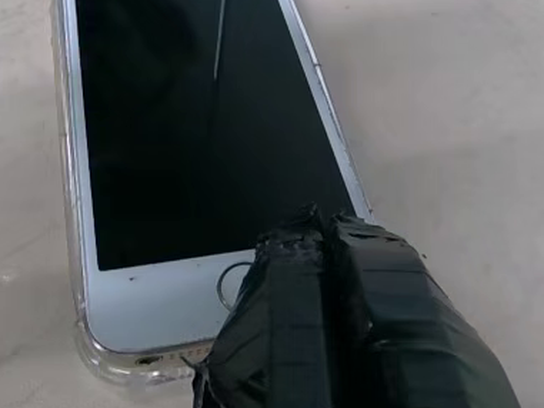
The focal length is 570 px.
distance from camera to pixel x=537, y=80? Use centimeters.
14.3
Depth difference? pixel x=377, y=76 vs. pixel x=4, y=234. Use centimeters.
2.7
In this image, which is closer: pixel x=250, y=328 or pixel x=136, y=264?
pixel x=250, y=328
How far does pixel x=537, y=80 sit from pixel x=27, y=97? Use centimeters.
12.4
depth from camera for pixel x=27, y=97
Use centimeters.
12.5
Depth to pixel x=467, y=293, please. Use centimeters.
11.3
